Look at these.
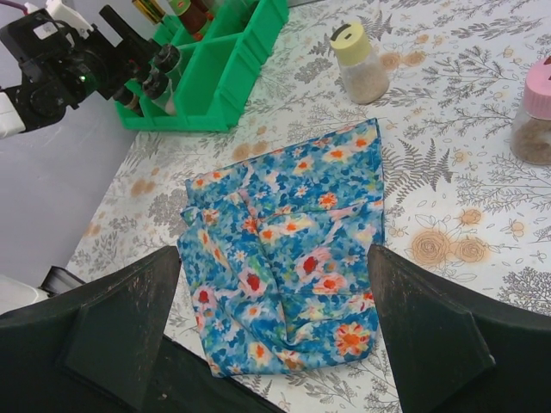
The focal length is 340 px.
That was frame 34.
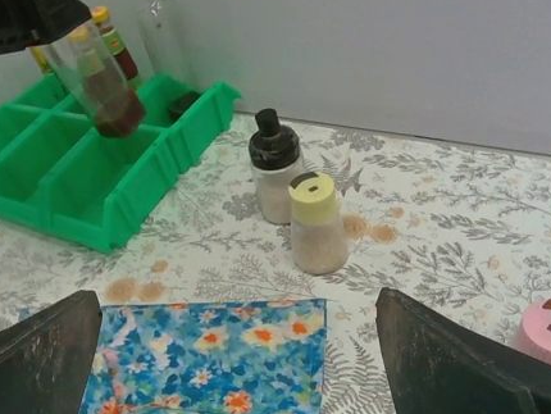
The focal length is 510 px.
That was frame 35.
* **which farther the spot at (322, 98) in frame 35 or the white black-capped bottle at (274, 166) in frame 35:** the spot at (322, 98) in frame 35
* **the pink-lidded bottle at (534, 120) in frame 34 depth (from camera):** 32.1 cm
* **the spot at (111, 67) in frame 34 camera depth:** 55.9 cm
